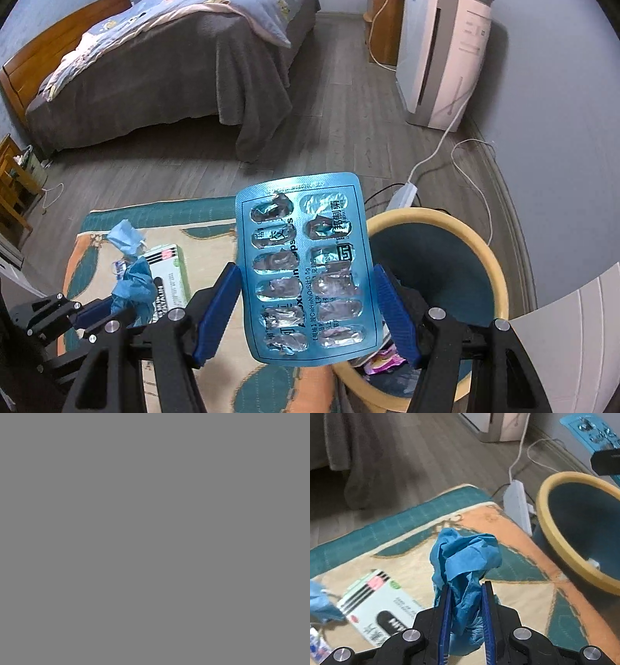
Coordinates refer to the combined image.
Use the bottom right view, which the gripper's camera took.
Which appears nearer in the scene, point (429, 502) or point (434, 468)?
point (429, 502)

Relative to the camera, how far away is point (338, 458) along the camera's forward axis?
511 millimetres

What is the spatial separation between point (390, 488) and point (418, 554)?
1.673 ft

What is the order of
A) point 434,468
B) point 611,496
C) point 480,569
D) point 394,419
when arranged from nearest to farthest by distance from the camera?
1. point 480,569
2. point 611,496
3. point 434,468
4. point 394,419

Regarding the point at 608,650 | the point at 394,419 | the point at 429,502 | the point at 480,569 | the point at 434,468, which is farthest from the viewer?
the point at 394,419

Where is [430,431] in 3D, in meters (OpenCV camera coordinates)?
(-0.169, -0.519, 1.011)

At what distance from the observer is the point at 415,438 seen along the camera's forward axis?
0.961 metres

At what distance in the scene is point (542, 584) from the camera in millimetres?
264

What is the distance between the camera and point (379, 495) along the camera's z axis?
2.270 ft

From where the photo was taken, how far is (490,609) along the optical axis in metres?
0.093

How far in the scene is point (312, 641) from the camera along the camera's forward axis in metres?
0.192

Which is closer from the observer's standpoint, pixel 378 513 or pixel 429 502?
pixel 429 502

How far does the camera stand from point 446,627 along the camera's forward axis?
0.086 meters

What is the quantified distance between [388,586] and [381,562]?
4.5 centimetres

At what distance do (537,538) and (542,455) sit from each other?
2.429 ft

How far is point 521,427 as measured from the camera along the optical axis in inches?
37.41

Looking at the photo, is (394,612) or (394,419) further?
(394,419)

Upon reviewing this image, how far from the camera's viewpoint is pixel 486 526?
318mm

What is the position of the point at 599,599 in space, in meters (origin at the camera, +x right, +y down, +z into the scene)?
(0.186, 0.085, 0.268)

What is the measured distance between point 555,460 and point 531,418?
0.890 ft

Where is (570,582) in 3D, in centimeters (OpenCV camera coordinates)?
(13.6, 5.7, 27.0)

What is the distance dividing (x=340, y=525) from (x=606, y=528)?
694 millimetres

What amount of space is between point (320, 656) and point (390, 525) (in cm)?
19.4
